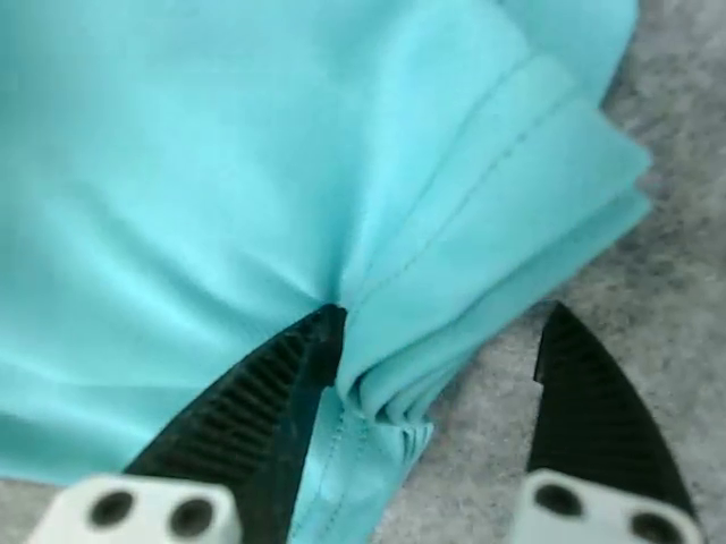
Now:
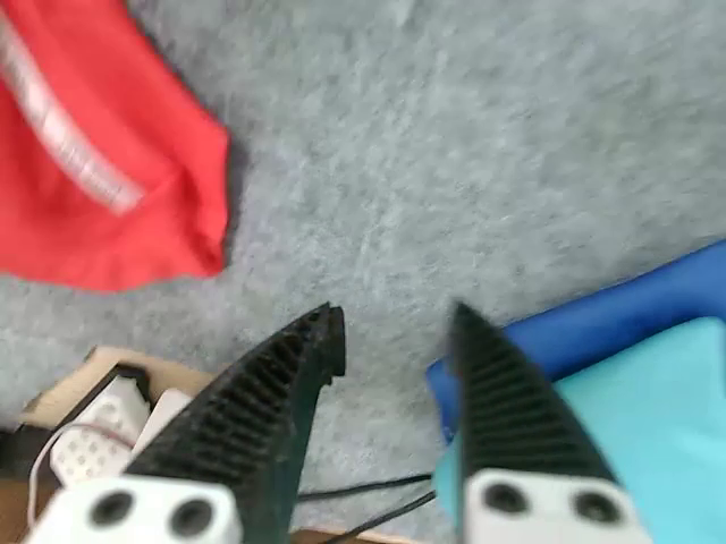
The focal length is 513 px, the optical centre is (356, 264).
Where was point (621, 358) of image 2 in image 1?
out of view
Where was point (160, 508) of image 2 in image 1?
on the gripper
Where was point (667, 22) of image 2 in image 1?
out of view
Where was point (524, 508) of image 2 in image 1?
on the gripper
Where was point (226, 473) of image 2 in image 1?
on the gripper
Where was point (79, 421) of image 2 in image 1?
out of view
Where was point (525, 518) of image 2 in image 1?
on the gripper
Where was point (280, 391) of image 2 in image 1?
on the gripper
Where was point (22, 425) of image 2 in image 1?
out of view
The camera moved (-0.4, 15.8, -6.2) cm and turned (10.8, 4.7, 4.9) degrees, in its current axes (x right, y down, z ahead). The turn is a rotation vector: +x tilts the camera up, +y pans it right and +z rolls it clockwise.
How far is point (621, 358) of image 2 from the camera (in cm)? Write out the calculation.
Same point in image 1: out of view, so can't triangulate
Depth ≈ 22.3 cm
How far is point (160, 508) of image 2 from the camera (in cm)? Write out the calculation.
Same point in image 1: it moves with the camera, so can't triangulate
Depth ≈ 7.3 cm
